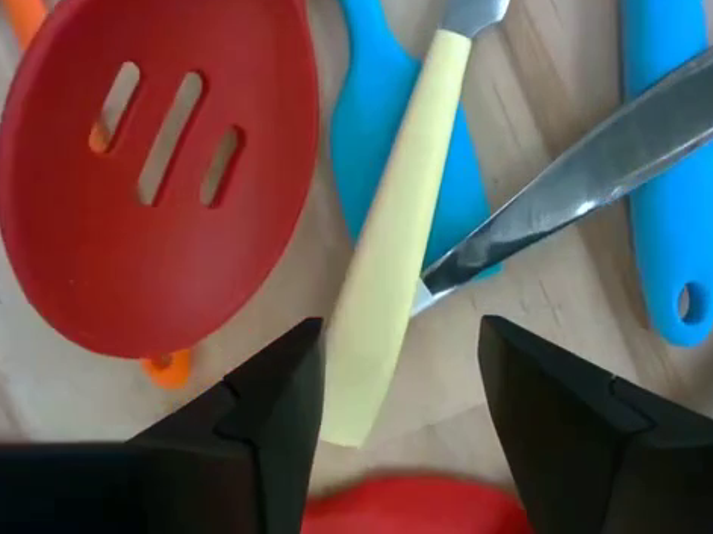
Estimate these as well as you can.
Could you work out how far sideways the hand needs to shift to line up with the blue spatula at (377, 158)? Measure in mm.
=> 8 mm left
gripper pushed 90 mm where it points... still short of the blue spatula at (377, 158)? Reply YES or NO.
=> NO
